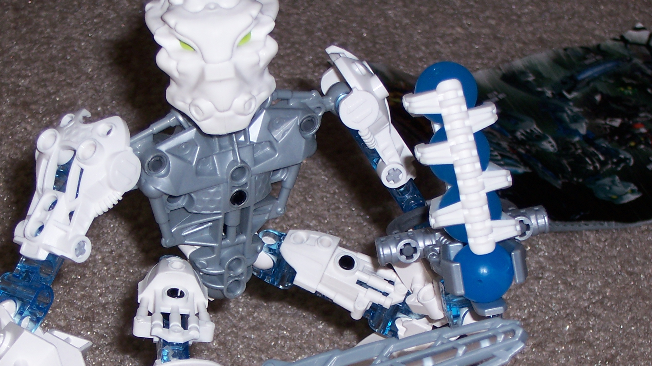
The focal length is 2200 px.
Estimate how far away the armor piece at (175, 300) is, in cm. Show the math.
Endpoints: (173, 256), (173, 342)
Physical span ≈ 2.4 cm
Span in pixels = 342 - 256 = 86 px
Depth = focal length · physical span / span in pixels = 2200 · 2.4 / 86 = 61.4 cm
